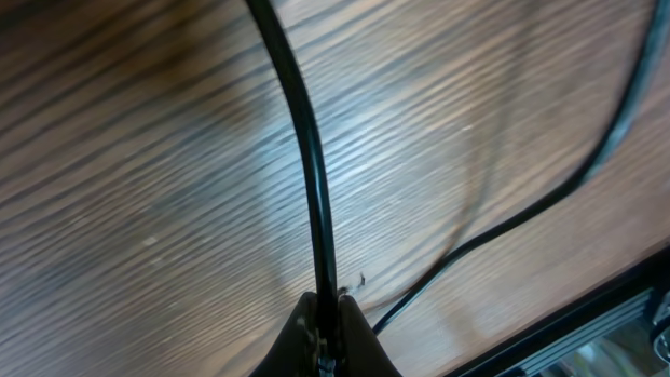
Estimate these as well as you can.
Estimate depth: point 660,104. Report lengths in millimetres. 176 mm
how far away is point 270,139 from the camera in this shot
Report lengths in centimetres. 11.7 cm
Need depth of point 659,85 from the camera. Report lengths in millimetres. 167 mm
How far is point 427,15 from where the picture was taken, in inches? 4.3 in
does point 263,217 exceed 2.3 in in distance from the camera yes
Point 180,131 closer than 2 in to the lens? no
